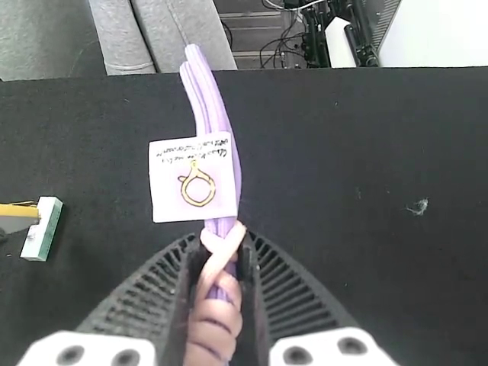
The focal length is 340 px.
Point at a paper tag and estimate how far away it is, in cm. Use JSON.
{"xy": [192, 182], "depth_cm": 13.0}
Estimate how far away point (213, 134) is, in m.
0.132
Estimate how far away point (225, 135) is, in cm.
13.1
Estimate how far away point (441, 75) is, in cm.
39.1
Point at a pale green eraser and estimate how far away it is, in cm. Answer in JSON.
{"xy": [36, 248], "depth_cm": 32.5}
